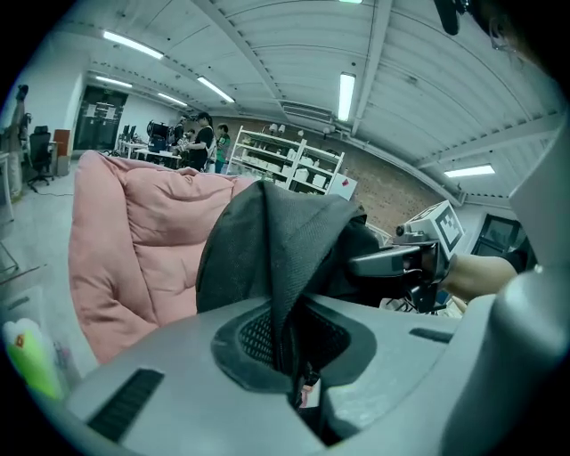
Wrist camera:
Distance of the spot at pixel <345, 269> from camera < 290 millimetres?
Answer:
Yes.
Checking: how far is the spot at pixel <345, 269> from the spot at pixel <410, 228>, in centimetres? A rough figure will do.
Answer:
Around 14 centimetres.
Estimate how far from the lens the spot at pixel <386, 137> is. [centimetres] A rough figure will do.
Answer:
Around 239 centimetres.
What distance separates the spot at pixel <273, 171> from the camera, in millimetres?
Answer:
Around 3428 millimetres.
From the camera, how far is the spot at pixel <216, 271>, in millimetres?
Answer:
Around 116 millimetres.
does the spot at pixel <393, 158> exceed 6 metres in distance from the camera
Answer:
No.
